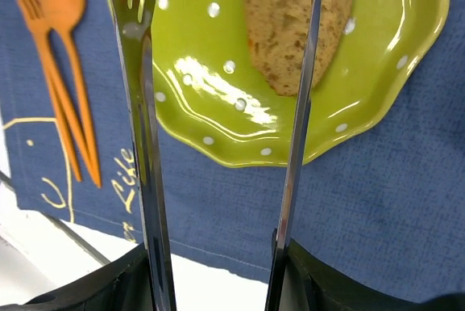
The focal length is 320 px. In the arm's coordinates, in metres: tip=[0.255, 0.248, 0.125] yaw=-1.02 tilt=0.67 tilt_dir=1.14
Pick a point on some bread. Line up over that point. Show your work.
Bread: pixel (294, 40)
Where the gripper would land: (276, 183)
Gap right in the image: about 0.013 m
Gap up in the image: about 0.090 m
Image right, in the arm's axes = (cos(yaw), sin(yaw)) = (cos(-1.02), sin(-1.02)) = (0.523, -0.852)
Image up, in the arm's axes = (-sin(yaw), cos(yaw)) = (0.852, 0.523)
Move = gap right * image right + gap up * image up = 0.013 * (0.523, -0.852) + 0.090 * (0.852, 0.523) = (0.083, 0.036) m
Target = tip + move = (0.255, 0.248) + (0.083, 0.036) = (0.338, 0.284) m
Length of the move = sqrt(0.083^2 + 0.036^2) = 0.090 m
Lined up before the move (within 0.02 m)? 0.090 >= 0.02, so no
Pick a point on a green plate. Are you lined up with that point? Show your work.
Green plate: pixel (213, 113)
Where the gripper would land: (276, 183)
Gap right in the image: about -0.044 m
Gap up in the image: about 0.048 m
Image right, in the arm's axes = (cos(yaw), sin(yaw)) = (cos(-1.02), sin(-1.02)) = (0.523, -0.852)
Image up, in the arm's axes = (-sin(yaw), cos(yaw)) = (0.852, 0.523)
Move = gap right * image right + gap up * image up = -0.044 * (0.523, -0.852) + 0.048 * (0.852, 0.523) = (0.018, 0.063) m
Target = tip + move = (0.255, 0.248) + (0.018, 0.063) = (0.273, 0.311) m
Length of the move = sqrt(0.018^2 + 0.063^2) = 0.066 m
Lined up (within 0.02 m)? 0.066 >= 0.02, so no
